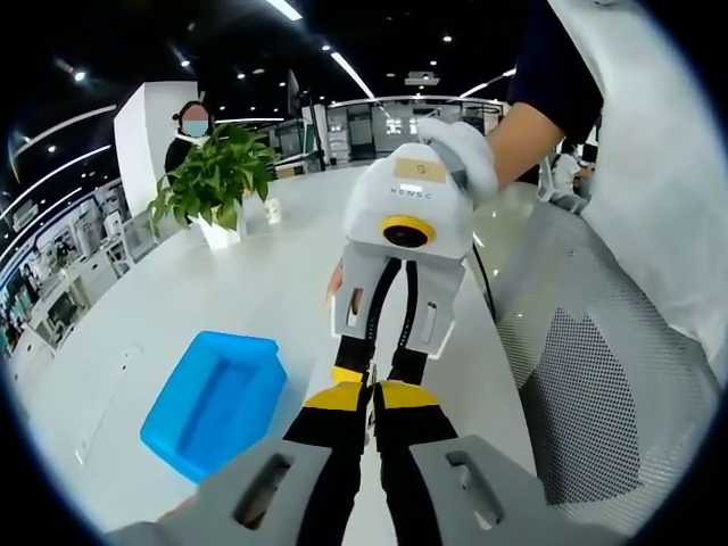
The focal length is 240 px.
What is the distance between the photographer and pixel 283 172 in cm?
270.6

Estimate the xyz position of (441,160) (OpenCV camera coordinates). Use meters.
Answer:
(0.037, -0.057, 0.107)

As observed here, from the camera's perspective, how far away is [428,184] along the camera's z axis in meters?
0.100

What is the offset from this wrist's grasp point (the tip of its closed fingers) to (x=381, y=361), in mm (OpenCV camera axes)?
(11, 39, 143)

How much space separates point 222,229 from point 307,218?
0.867 ft

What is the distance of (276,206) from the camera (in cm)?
71.1

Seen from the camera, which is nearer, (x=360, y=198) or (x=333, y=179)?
(x=360, y=198)

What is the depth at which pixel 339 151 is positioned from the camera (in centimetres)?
530.1

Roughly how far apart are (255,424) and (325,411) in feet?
0.507

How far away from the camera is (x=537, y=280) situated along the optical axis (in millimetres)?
249

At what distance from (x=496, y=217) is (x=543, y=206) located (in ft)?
9.276

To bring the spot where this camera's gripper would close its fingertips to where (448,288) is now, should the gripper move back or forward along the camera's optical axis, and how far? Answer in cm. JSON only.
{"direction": "forward", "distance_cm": 3.7}

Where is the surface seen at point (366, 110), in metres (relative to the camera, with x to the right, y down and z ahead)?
(-0.035, -3.850, 4.715)

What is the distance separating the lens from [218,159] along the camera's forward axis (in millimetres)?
438

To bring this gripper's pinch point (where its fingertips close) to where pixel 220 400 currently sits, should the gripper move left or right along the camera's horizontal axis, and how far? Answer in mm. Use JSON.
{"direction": "left", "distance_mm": 176}

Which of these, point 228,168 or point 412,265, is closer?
point 412,265

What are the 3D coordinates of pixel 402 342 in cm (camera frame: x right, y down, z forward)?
(2.1, 4.4, 14.8)

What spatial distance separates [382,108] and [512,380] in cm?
598.5

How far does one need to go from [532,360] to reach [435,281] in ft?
0.628

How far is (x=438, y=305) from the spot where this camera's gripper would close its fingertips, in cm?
6.7

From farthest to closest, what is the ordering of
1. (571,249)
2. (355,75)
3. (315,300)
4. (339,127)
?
(339,127) → (355,75) → (315,300) → (571,249)

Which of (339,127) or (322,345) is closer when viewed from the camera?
(322,345)

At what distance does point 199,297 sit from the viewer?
40.5 cm

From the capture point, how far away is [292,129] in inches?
200.53

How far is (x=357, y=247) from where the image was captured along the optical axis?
163mm

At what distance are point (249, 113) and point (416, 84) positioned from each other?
3.844m

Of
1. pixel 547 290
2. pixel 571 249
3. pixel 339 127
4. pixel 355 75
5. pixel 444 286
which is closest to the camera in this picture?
pixel 444 286
